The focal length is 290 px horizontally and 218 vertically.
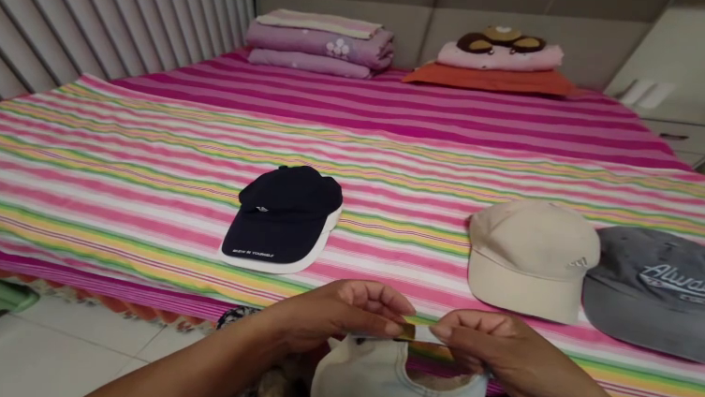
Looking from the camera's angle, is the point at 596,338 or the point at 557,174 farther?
the point at 557,174

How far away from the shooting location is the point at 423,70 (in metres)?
1.526

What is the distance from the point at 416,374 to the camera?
35.7 cm

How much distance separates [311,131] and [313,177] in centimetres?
48.2

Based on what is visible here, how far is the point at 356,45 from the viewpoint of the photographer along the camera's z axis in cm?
153.9

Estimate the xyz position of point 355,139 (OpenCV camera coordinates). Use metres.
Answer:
(0.005, -0.215, 0.899)

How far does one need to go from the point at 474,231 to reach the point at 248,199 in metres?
0.388

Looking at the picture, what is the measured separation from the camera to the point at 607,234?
1.597ft

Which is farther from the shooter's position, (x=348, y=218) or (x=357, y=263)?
(x=348, y=218)

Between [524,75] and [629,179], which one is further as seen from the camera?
[524,75]

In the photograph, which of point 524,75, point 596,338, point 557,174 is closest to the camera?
point 596,338

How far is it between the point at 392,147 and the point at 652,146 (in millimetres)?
869

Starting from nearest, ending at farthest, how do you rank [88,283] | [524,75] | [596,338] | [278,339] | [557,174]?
[278,339], [596,338], [88,283], [557,174], [524,75]

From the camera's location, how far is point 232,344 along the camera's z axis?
0.190m

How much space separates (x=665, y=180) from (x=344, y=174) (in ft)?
2.653

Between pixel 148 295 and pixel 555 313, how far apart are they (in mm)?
729

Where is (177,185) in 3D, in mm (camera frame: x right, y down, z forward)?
(-358, -35, 600)

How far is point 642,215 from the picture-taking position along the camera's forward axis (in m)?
0.657

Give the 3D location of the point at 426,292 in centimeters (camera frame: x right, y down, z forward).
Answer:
(10.9, 18.2, 41.3)

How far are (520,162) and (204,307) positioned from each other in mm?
895

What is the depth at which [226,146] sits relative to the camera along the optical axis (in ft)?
2.567

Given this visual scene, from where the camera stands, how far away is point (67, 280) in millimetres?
598

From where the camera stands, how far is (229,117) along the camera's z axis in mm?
962
